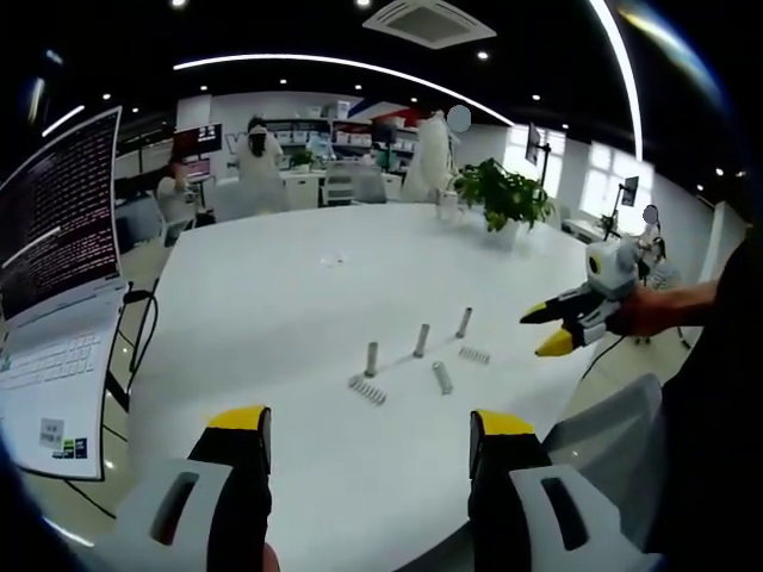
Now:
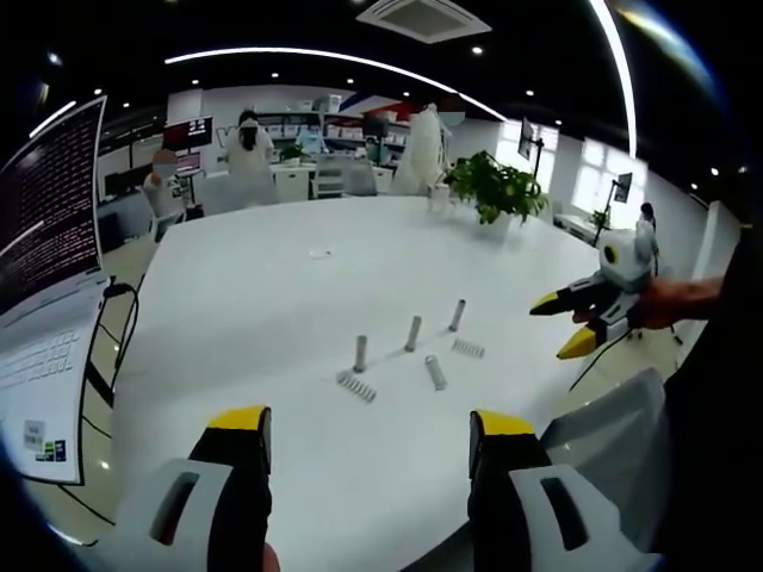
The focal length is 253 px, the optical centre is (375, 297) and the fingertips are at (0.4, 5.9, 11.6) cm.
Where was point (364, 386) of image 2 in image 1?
[374, 390]
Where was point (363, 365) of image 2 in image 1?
[373, 370]
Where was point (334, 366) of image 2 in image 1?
[346, 371]
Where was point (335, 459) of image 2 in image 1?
[345, 459]
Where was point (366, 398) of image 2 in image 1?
[376, 401]
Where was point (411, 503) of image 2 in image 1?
[416, 502]
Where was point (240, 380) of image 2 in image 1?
[252, 384]
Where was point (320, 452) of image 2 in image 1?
[330, 453]
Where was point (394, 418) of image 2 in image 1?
[402, 421]
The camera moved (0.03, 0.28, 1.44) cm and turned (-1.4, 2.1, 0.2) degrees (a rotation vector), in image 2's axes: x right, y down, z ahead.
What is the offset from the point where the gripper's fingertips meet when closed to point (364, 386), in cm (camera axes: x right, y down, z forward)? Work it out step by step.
In image 1: (374, 390)
Lens distortion: small
With the camera's turn undone = (374, 390) rotated by (1.4, -2.1, -0.2) degrees = (365, 383)
Disparity in y = 383 - 386 = -3 px, too small to triangulate
Depth: about 30.5 cm
Right of the camera: about -1.4 cm
Down from the camera: about 11.2 cm
From the fingertips = (right, down, depth) - fingertips = (-1.4, 11.2, 30.5) - (0.4, 5.9, 11.6) = (-1.8, 5.3, 18.9) cm
If I closed now, would that point be between the fingertips? no
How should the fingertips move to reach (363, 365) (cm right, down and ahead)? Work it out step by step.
In image 1: (373, 370)
Lens distortion: small
With the camera's turn undone = (373, 370) rotated by (1.4, -2.1, -0.2) degrees = (364, 363)
Disparity in y = 363 - 365 = -2 px, too small to triangulate
Depth: about 31.9 cm
Right of the camera: about -1.6 cm
Down from the camera: about 8.8 cm
From the fingertips = (right, down, depth) - fingertips = (-1.6, 8.8, 31.9) - (0.4, 5.9, 11.6) = (-2.0, 2.9, 20.3) cm
If I closed now, would that point be between the fingertips? no
